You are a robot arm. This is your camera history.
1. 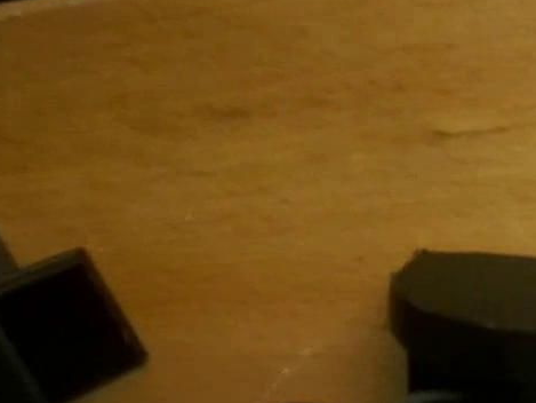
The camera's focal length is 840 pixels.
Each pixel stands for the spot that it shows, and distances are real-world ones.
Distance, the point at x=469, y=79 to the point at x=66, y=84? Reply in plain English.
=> Best guess: 9.3 centimetres.
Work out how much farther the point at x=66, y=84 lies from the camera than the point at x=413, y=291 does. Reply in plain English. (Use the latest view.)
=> Roughly 6.7 centimetres farther from the camera.
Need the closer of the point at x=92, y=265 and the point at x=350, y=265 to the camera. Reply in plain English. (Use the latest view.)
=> Should be the point at x=350, y=265.
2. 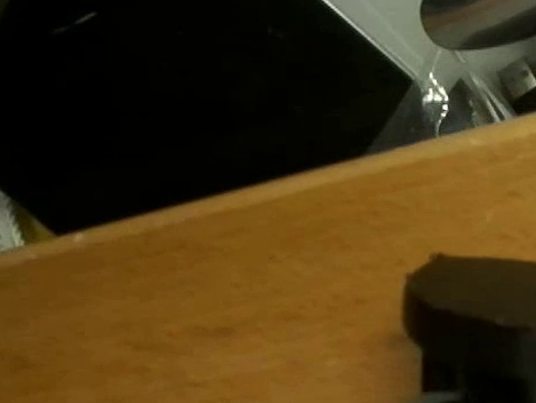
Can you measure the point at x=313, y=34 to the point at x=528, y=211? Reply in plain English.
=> That's roughly 16.4 centimetres.
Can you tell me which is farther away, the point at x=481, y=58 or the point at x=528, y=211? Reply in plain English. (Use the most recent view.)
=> Looks like the point at x=481, y=58.
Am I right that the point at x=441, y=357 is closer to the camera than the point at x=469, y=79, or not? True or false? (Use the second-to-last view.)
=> true
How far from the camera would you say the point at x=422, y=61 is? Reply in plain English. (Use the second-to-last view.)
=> Roughly 16.6 centimetres.
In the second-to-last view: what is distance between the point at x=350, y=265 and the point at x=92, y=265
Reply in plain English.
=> I get 6.6 centimetres.
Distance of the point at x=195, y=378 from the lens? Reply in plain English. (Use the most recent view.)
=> The depth is 21.3 centimetres.
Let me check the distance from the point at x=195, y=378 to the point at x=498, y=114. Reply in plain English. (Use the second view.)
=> They're about 13.3 centimetres apart.
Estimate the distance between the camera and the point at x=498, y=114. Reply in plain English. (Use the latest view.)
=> That's 27.3 centimetres.
